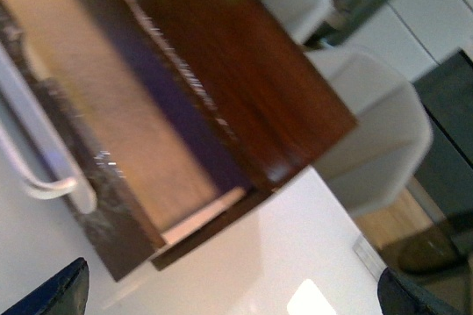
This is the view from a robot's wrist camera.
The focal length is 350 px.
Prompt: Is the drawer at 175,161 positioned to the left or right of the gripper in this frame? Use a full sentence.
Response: The drawer at 175,161 is positioned to the gripper's left.

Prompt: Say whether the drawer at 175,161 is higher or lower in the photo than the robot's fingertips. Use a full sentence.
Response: The drawer at 175,161 is higher in the photo.

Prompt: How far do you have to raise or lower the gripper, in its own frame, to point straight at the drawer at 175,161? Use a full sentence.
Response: Shift 0.077 m down.

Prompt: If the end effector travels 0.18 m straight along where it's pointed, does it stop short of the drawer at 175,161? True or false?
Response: True.

